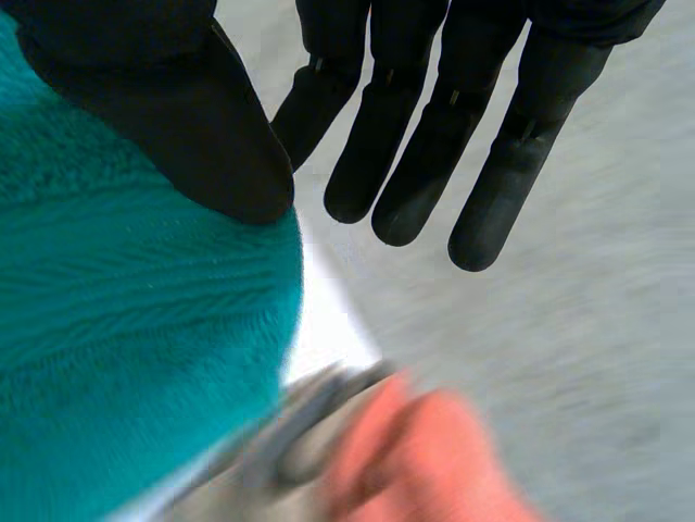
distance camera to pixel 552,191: 508 mm
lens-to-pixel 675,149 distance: 466 mm
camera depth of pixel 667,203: 477 mm
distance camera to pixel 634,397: 521 mm
